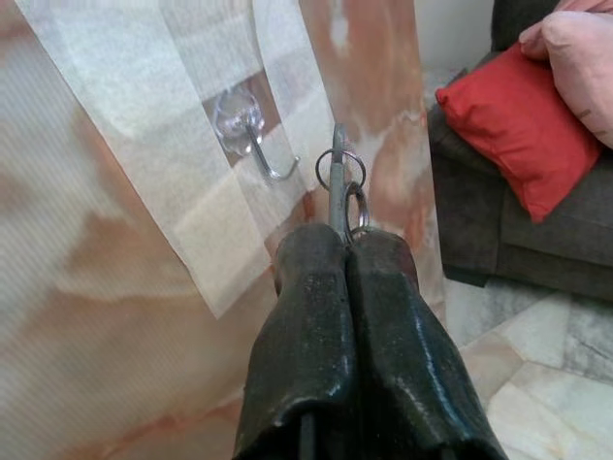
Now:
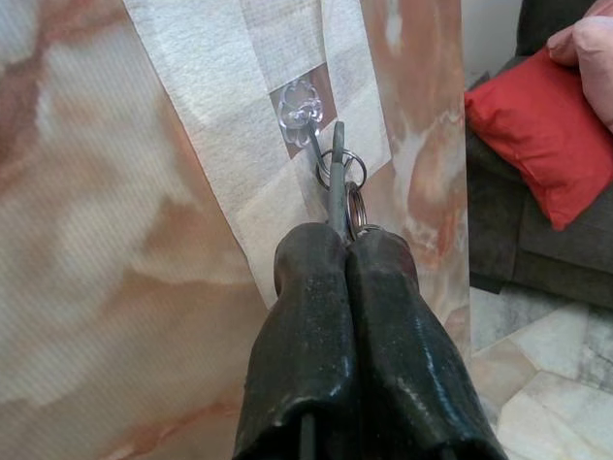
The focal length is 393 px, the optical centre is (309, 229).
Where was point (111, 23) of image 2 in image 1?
[11, 38]
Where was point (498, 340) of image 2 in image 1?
[484, 333]
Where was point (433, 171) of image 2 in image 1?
[393, 171]
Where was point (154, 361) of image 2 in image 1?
[89, 380]
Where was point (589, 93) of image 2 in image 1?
[560, 87]
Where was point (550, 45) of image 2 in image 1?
[521, 40]
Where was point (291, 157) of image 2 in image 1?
[231, 166]
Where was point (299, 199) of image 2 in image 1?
[244, 207]
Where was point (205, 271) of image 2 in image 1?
[141, 285]
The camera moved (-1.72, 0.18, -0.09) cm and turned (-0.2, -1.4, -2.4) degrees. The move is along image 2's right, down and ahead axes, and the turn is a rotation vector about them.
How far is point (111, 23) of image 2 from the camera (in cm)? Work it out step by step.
Same point in image 1: (11, 38)
Lens distortion: small
Without the rotation = (11, 38) rotated by (0.2, 1.4, 2.4) degrees = (33, 28)
Shift in x = 33 - 111 = -78 px
Pixels from centre = 33 - 309 = -276 px
Depth = (focal length * move right - pixels from centre * move ahead) / shift = (393 * (-1.72) - (-276) * (-0.09)) / (-78) = (-675.96 - 24.84) / (-78) = -700.8 / (-78) = 9.0 cm
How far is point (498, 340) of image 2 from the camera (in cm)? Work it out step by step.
Same point in image 1: (484, 333)
Lens distortion: small
Without the rotation = (484, 333) rotated by (0.2, 1.4, 2.4) degrees = (491, 340)
Shift in x = 491 - 498 = -7 px, too small to triangulate
Depth by eye: about 101.3 cm
